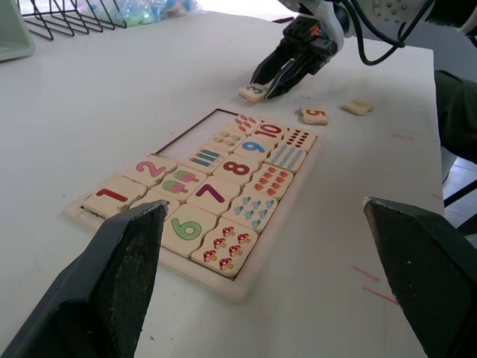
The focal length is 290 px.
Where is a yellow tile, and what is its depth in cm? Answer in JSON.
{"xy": [115, 197], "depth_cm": 19.5}
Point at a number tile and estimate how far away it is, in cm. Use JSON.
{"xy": [153, 168], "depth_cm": 22.4}
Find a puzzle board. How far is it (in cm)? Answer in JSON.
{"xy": [231, 189], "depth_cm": 21.2}
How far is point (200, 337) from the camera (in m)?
0.133
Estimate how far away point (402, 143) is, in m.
0.299
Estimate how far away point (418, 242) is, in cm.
7.3
